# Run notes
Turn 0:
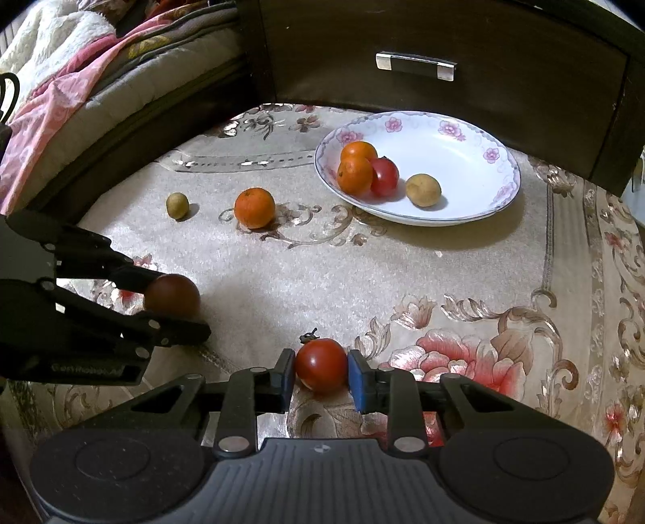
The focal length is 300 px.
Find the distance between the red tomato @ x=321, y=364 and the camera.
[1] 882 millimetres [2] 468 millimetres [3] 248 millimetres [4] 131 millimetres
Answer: [4]
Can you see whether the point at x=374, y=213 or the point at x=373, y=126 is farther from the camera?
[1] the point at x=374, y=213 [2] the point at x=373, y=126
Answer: [2]
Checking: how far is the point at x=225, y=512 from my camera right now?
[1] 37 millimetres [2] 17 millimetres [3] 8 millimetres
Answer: [1]
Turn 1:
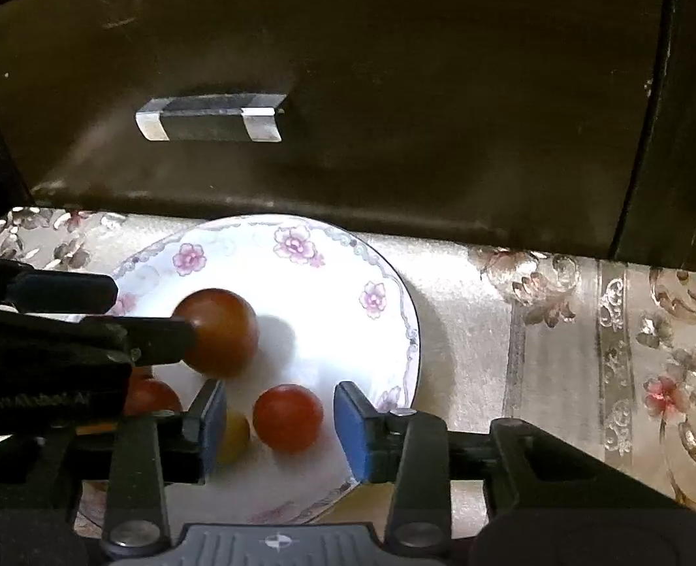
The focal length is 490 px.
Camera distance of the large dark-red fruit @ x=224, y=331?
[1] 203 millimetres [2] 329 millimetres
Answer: [1]
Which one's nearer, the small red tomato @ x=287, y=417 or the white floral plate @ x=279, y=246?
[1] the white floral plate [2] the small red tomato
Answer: [2]
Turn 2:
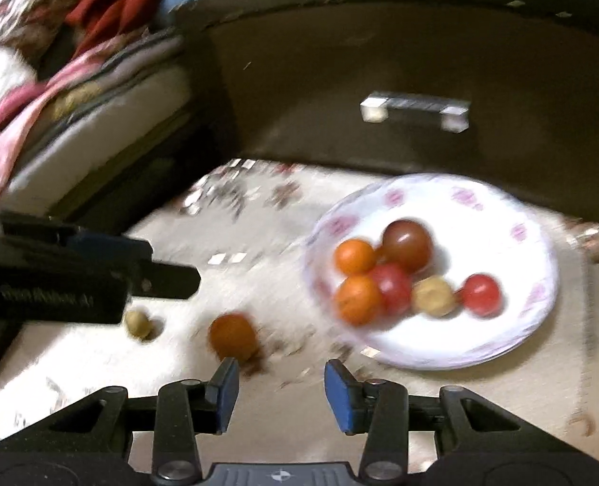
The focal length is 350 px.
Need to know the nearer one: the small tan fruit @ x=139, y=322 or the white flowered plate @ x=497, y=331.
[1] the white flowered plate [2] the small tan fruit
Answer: [1]
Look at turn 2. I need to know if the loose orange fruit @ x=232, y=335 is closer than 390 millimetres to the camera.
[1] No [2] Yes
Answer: [2]
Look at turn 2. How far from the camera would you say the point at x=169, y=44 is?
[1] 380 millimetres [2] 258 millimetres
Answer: [1]
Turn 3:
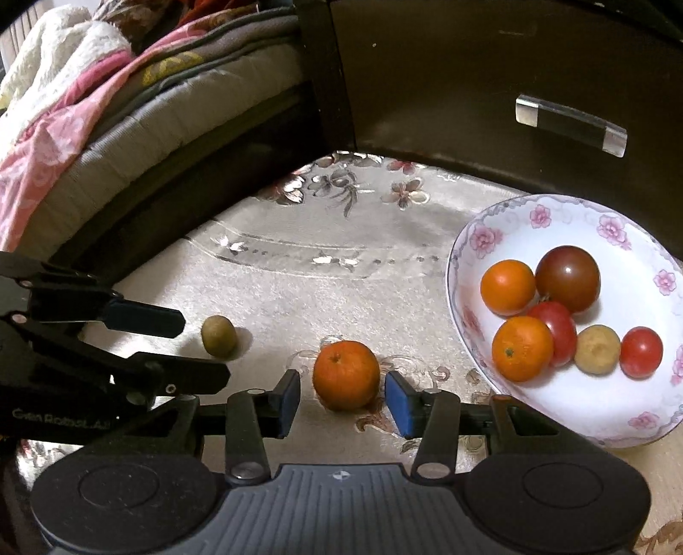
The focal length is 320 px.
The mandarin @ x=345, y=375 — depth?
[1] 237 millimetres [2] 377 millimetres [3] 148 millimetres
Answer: [3]
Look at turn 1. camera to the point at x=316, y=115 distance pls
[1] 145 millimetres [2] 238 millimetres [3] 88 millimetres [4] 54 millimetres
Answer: [2]
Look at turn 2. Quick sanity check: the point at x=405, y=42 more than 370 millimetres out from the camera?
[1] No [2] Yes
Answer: [1]
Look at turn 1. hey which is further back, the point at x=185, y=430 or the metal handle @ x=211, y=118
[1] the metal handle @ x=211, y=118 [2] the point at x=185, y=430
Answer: [1]
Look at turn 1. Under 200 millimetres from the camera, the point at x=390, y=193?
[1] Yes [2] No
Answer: [2]
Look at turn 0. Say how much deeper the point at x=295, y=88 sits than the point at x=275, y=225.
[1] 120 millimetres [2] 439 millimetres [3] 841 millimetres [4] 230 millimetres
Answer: [1]
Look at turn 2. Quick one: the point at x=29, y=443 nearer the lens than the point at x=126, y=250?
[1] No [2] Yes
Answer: [2]
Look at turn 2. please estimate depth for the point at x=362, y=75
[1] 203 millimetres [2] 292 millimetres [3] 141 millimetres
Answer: [2]
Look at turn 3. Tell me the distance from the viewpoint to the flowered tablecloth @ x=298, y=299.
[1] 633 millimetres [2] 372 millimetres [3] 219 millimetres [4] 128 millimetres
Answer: [3]
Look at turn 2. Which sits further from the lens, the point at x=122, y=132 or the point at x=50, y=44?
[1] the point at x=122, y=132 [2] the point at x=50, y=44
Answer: [2]
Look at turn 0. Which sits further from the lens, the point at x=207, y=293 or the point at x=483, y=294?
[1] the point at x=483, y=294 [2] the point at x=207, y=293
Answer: [2]
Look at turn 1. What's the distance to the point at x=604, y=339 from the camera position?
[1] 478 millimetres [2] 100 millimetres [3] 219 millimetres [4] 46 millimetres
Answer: [3]
